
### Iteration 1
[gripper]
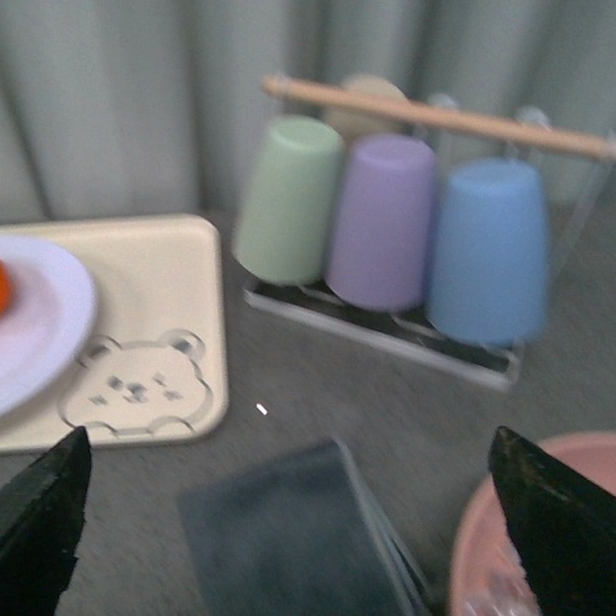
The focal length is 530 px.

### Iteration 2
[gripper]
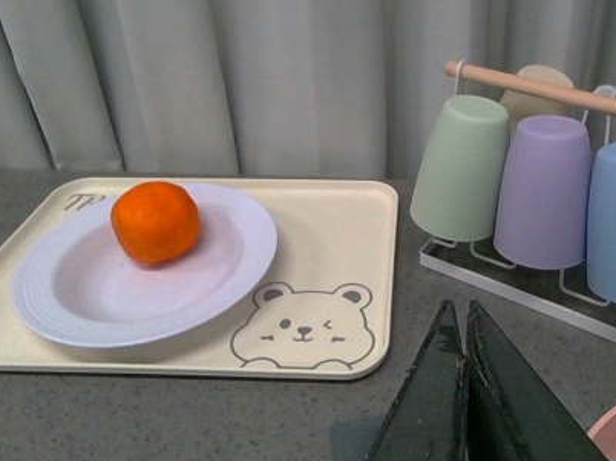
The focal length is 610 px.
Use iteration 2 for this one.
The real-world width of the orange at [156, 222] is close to 0.07 metres.
